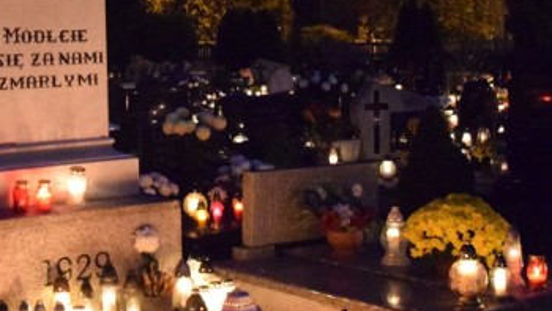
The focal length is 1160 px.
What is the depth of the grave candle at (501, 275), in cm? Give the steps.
Edges: (499, 257), (499, 299)
Real size ≈ 28.0 cm
Size in the image = 299 - 257 = 42 px
Distance = focal length × real size / size in the image = 1160 × 28.0 / 42 = 773.3 cm
